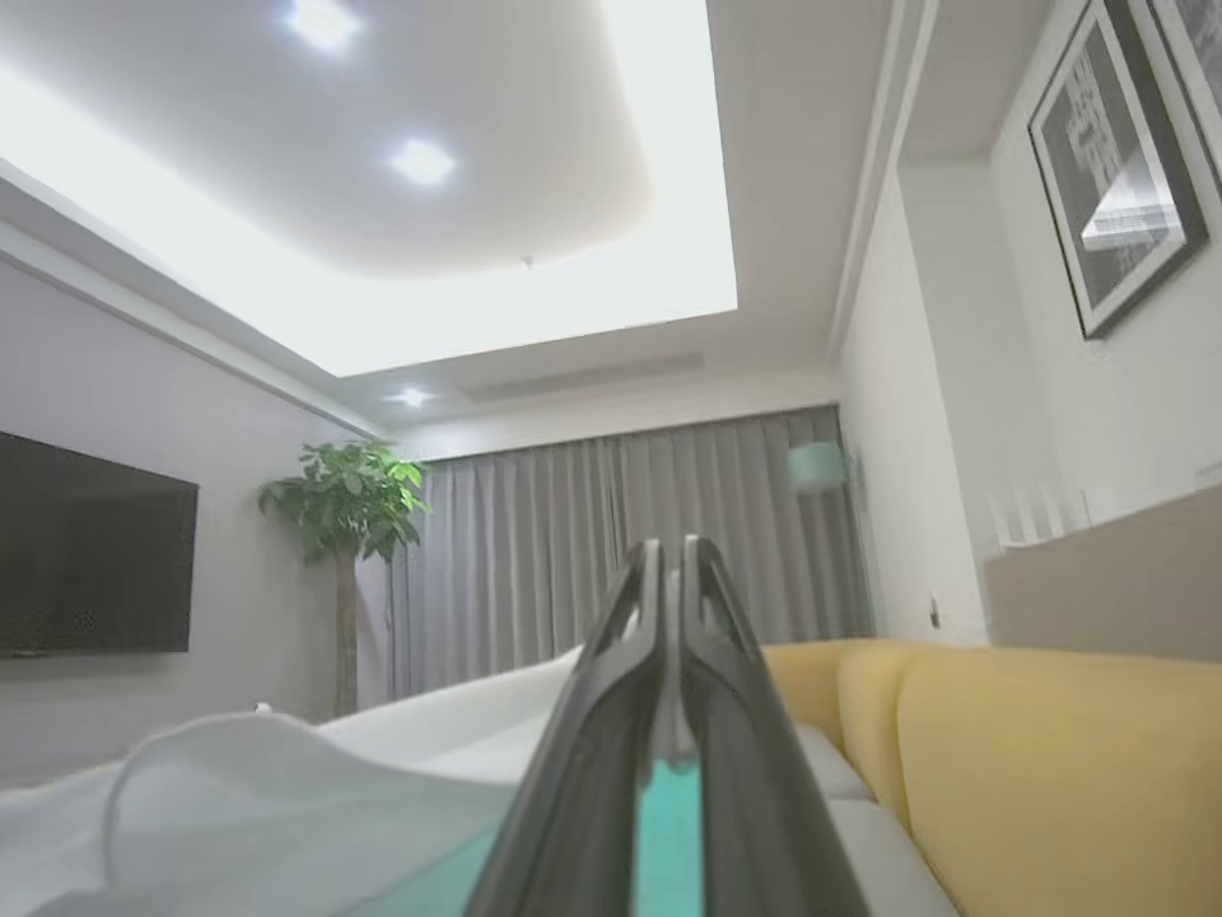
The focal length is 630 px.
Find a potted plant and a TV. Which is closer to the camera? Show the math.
Potted plant: at (351, 501), depth ≈ 316.1 cm
TV: at (23, 539), depth ≈ 195.0 cm
Comparison: 195.0 < 316.1
Closer to the camera: TV
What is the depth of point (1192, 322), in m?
1.120
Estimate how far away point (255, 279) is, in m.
2.722
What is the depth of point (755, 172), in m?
2.258
